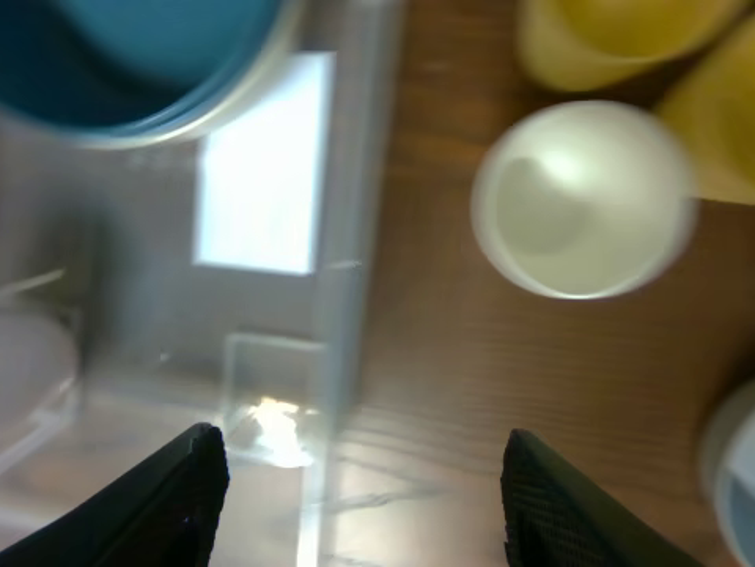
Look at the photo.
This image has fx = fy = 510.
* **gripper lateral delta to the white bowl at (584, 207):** Right by 0.120 meters.
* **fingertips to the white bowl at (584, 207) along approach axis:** 0.194 meters.
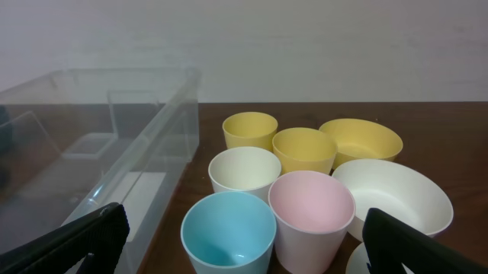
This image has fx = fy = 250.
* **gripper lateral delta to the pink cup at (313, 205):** Right by 0.074 meters.
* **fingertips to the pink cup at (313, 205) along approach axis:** 0.135 meters.
